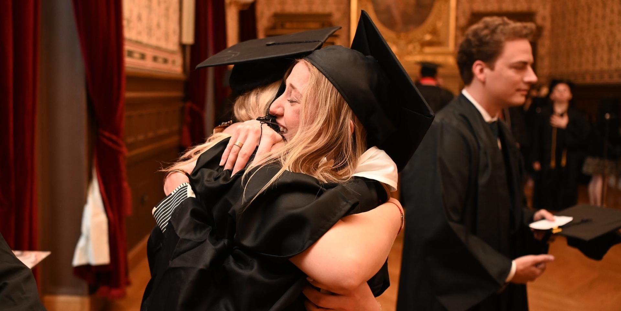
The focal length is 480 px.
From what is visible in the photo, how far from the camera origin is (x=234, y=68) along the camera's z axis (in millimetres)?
1504

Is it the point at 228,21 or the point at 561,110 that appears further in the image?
the point at 228,21

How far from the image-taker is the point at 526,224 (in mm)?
2236

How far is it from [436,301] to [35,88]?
2351 mm

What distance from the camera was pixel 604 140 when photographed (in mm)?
5953

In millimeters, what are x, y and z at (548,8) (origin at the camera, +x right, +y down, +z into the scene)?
(5510, -3385, 11117)

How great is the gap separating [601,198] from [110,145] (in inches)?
242

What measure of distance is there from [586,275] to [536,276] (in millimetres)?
3206

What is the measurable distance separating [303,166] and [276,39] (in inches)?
21.2

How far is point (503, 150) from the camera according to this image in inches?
92.1

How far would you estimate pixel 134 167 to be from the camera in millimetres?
4371

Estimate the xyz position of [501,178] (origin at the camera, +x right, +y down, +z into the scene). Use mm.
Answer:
(858, 101, 2154)

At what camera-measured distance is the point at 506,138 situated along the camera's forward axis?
7.66 ft

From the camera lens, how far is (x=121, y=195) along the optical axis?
3344mm

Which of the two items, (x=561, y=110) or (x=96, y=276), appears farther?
(x=561, y=110)

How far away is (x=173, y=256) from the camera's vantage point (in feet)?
3.47

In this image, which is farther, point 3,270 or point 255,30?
point 255,30

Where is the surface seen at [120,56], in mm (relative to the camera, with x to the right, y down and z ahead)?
(-1312, -683, 3312)

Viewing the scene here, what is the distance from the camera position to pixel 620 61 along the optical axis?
332 inches

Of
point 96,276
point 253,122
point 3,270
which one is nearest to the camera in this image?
point 3,270

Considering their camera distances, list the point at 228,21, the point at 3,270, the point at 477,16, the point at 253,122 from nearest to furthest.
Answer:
1. the point at 3,270
2. the point at 253,122
3. the point at 228,21
4. the point at 477,16

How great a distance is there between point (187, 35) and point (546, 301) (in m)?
4.64

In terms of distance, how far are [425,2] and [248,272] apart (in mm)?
10792
